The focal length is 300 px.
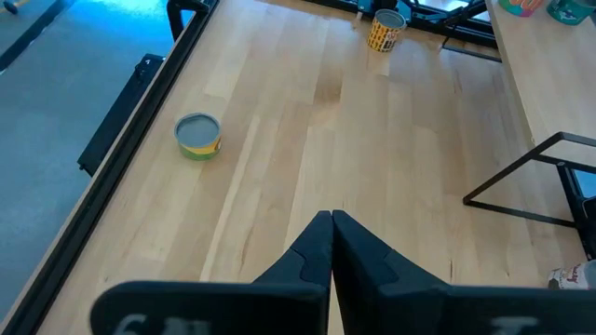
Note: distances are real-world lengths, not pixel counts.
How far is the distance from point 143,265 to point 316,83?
1.358 ft

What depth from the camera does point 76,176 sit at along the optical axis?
1.272m

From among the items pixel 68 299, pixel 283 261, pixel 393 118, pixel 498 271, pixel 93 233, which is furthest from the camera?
pixel 393 118

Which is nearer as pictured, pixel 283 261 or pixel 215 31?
pixel 283 261

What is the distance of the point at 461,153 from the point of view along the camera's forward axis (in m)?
0.539

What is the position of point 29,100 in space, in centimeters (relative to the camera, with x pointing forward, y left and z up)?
(142.9, 130.0, 34.0)

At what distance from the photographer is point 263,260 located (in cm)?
39.2

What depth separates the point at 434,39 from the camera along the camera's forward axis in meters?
0.707

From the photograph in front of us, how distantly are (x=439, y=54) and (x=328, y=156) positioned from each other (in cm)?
40.9

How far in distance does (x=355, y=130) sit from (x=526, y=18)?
0.360 metres

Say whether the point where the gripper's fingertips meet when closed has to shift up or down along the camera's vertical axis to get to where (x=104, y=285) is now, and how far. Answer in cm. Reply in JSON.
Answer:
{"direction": "down", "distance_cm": 11.4}

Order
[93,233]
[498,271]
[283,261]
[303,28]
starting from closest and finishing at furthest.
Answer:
1. [283,261]
2. [93,233]
3. [498,271]
4. [303,28]

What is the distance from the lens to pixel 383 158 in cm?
50.6

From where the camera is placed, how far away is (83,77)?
1547 millimetres

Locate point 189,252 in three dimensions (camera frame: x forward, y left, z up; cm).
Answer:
(38.2, 14.1, -10.4)

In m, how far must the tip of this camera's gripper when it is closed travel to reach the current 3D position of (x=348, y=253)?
0.032

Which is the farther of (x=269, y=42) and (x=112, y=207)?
(x=269, y=42)

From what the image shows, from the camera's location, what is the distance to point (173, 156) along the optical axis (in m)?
0.447

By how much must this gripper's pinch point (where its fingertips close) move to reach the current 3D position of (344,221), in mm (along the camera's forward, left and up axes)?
(-15, -3, 3)

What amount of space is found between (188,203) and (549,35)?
2.113 feet

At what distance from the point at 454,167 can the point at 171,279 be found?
47.1cm

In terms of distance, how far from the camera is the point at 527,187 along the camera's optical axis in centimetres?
52.3

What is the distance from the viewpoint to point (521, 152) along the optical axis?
56.4cm

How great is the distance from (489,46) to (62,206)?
156.0cm

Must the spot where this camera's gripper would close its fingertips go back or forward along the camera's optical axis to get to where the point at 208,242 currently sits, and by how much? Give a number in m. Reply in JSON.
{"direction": "forward", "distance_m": 0.282}

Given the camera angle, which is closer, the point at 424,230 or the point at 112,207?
the point at 112,207

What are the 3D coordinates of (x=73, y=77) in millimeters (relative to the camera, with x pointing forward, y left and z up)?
(1537, 1174, 481)
